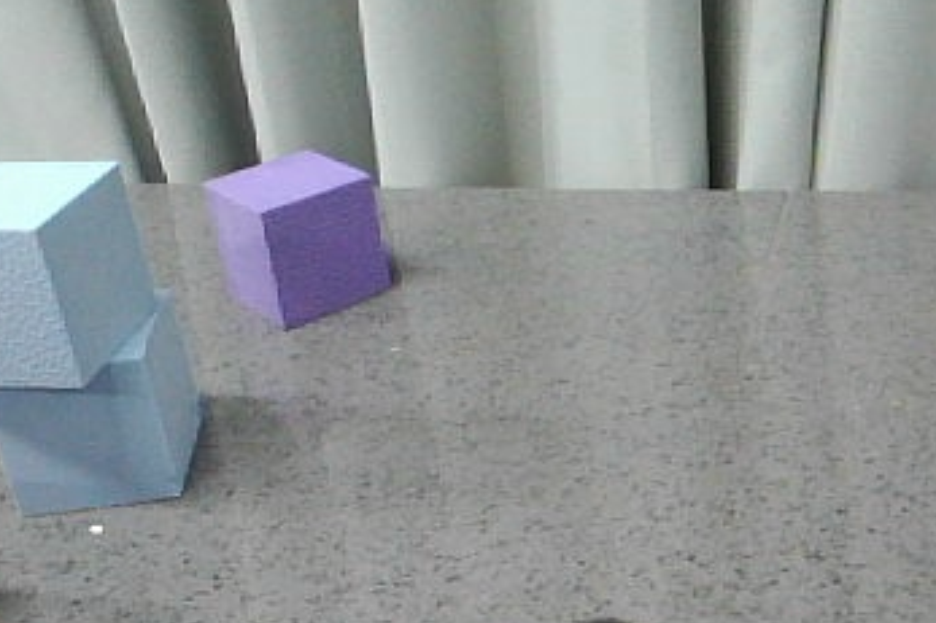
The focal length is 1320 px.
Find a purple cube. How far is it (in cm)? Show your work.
Position in the image: (298, 217)
Endpoints: (224, 262), (376, 214)
Size in the image = √((376 − 224)² + (262 − 214)²) = 159 px
Actual size ≈ 7.6 cm
Depth = focal length × actual size ÷ size in the image = 1320 × 7.6 ÷ 159 = 63.1 cm
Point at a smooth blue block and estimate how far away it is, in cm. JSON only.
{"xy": [14, 262], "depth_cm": 43.4}
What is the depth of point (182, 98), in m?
0.805
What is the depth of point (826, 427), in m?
0.506
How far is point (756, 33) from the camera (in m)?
0.694
